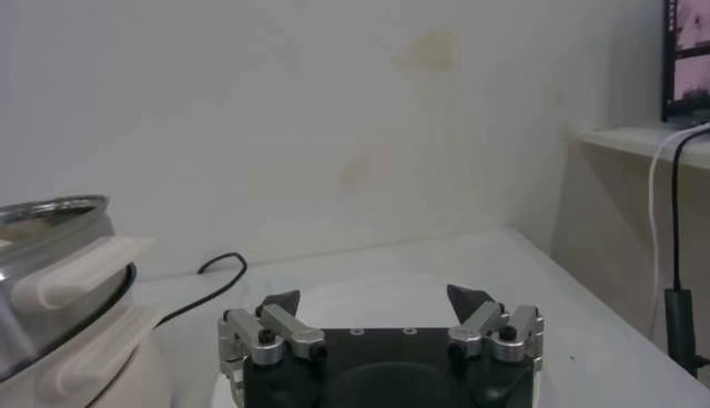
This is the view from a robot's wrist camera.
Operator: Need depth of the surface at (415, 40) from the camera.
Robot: around 56.6 centimetres
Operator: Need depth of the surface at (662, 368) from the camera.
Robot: around 32.5 centimetres
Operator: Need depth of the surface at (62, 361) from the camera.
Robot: around 24.1 centimetres
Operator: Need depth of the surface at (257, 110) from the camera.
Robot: around 59.9 centimetres
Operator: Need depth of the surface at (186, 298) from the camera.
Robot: around 60.3 centimetres
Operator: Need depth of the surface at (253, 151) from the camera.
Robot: around 62.1 centimetres
